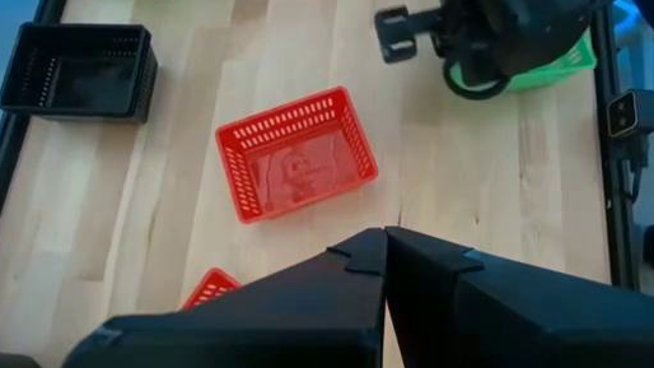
Q1. How far is point (107, 124) to point (537, 64)? Give it in centimetres. No need to be exact.
A1. 50 centimeters.

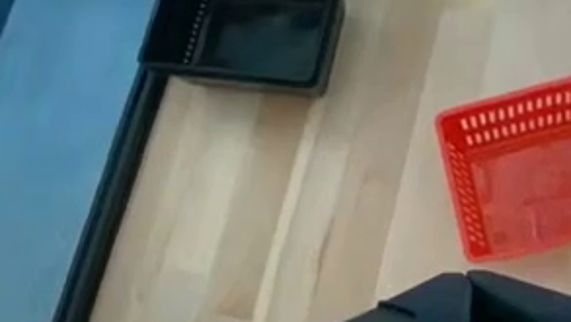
Q2. How far is point (304, 55) to point (162, 149)? Give it in centimetres. No need to be exact.
A2. 15 centimeters.

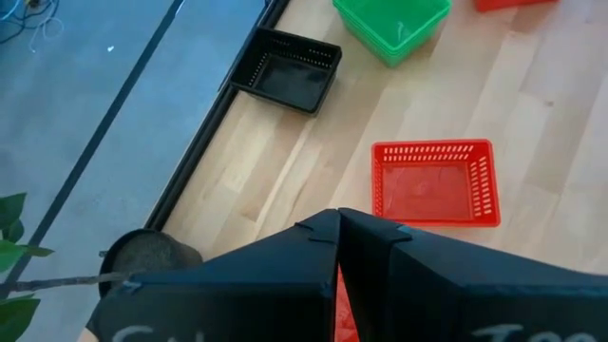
Q3. How far is point (199, 249) to point (496, 139)? Give it in centimetres. No need to be exact.
A3. 50 centimeters.

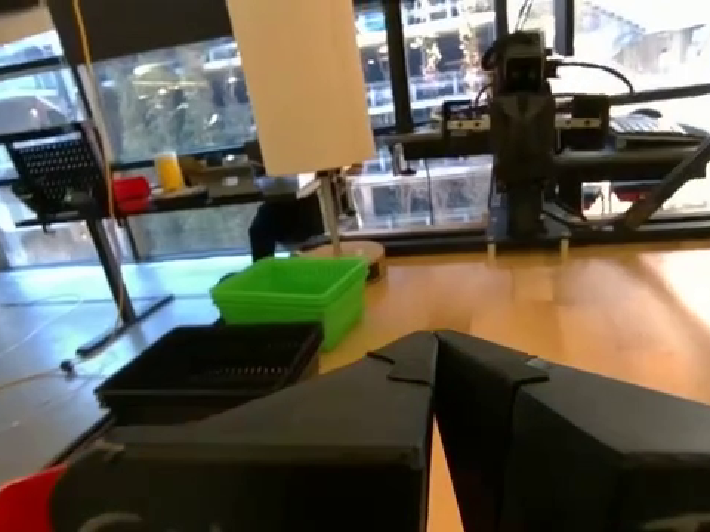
Q4. How far is point (462, 228) to point (95, 278)? Give it in centimetres. No need to be exact.
A4. 409 centimeters.

